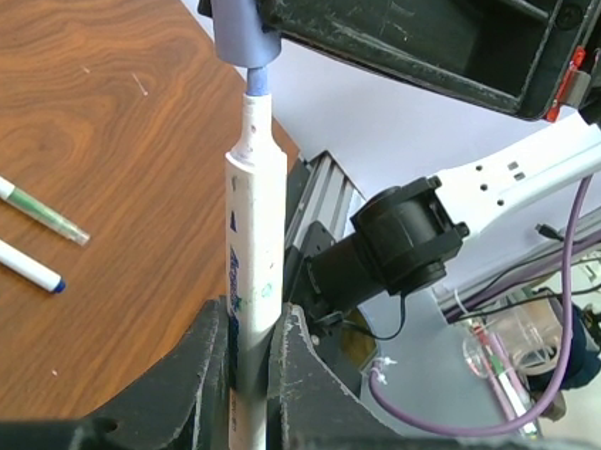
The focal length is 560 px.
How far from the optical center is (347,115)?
77.2 cm

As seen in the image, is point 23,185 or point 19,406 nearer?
point 19,406

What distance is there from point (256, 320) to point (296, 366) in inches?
0.98

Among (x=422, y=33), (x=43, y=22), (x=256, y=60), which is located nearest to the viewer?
(x=256, y=60)

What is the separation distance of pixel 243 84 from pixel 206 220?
0.944 ft

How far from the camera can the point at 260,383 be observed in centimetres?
13.2

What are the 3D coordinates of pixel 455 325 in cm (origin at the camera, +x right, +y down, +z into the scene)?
(23.8, 15.5, 85.7)

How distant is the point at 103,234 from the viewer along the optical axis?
1.179 feet

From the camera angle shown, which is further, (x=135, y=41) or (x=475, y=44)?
(x=135, y=41)

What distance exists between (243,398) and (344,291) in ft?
1.270

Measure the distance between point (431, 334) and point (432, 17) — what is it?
67.7cm

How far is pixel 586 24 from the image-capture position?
137 mm

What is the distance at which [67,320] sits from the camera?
0.302 metres

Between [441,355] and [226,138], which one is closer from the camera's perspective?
[226,138]

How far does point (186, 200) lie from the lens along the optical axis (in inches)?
18.10

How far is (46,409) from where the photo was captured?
0.266 meters

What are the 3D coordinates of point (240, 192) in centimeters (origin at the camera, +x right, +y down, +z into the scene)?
(-1.2, -0.6, 10.9)

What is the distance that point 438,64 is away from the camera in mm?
132

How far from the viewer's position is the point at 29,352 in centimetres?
27.4

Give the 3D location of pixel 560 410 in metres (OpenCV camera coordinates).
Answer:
(0.788, 0.565, 1.690)

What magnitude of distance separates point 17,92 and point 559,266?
0.698m

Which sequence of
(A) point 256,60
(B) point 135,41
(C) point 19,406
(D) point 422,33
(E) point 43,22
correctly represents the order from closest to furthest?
(A) point 256,60, (D) point 422,33, (C) point 19,406, (E) point 43,22, (B) point 135,41

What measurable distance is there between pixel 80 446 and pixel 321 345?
0.464 m
